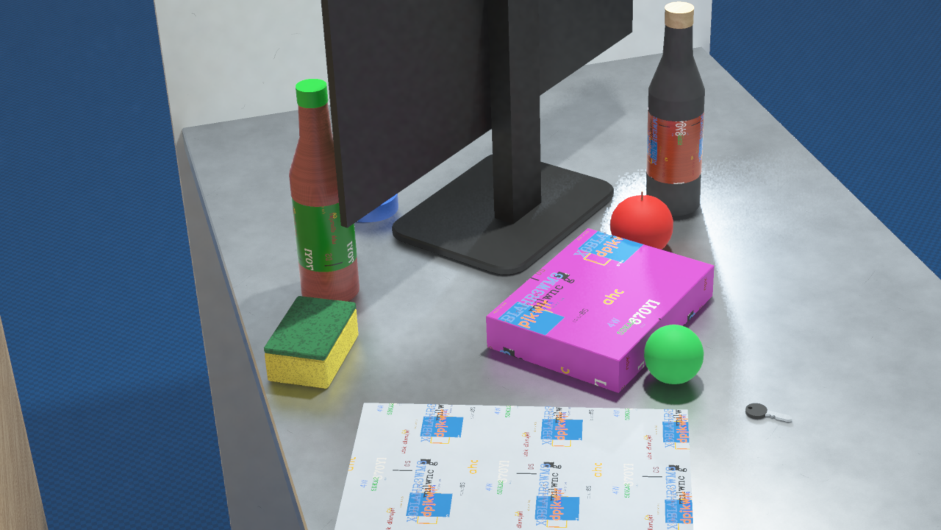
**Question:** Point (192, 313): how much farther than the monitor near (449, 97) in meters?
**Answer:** 1.38 metres

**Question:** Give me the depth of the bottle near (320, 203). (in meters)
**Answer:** 1.58 metres

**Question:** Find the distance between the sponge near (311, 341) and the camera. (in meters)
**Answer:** 1.52 metres

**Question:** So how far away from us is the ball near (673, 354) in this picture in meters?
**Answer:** 1.48 metres

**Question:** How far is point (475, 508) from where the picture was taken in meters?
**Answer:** 1.37 metres

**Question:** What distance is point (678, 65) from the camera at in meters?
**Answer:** 1.69 metres

